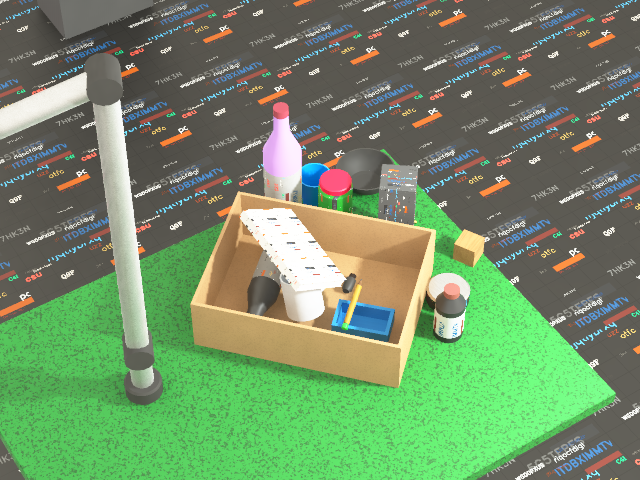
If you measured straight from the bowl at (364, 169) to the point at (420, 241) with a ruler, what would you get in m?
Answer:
It comes to 0.31 metres.
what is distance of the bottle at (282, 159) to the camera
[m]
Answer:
2.95 metres.
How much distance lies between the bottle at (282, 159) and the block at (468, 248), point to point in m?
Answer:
Best guess: 0.41 metres.
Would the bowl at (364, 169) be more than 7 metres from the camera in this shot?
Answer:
no
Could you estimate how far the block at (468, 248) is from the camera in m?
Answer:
Roughly 2.99 metres from the viewpoint.
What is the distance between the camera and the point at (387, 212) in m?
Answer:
Its depth is about 2.94 metres.
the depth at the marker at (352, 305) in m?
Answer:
About 2.88 metres from the camera.
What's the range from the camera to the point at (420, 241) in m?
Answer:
I'd estimate 2.95 metres.
